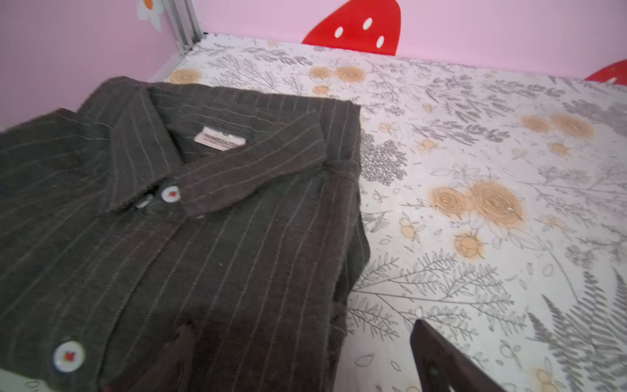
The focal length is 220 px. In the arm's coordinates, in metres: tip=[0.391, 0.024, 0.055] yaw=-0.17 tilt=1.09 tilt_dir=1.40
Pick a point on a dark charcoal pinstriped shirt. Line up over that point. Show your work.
Dark charcoal pinstriped shirt: pixel (170, 220)
Where the gripper would land: (303, 337)
Offset right in the picture ≈ -0.081 m
Offset up in the picture ≈ 0.058 m
Picture right, in the arm's axes = (cos(yaw), sin(yaw)) = (cos(-0.17), sin(-0.17)) = (0.986, -0.169)
Picture up, in the arm's axes = (-sin(yaw), cos(yaw)) = (0.169, 0.986)
Move = offset right · picture right + offset up · picture up = -0.081 · (0.986, -0.169) + 0.058 · (0.169, 0.986) = (-0.070, 0.071) m
Goal = tip + move = (0.391, 0.024) + (-0.070, 0.071) = (0.321, 0.095) m
Length of the move = √((-0.070)² + 0.071²) = 0.100 m
Lined up to begin with (within 0.02 m)? 0.100 ≥ 0.02, so no
